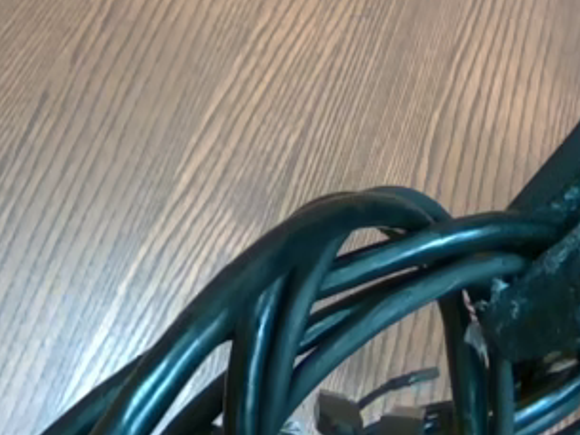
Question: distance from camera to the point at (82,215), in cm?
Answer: Maybe 42.7cm.

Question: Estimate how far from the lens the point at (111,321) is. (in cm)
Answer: Its depth is about 40.0cm.

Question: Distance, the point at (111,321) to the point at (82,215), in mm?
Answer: About 80mm apart.

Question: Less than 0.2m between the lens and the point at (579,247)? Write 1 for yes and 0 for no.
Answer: 1

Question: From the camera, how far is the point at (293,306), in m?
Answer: Depth: 0.091m.

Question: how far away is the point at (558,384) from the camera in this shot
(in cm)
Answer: The camera is 13.5cm from the point at (558,384).

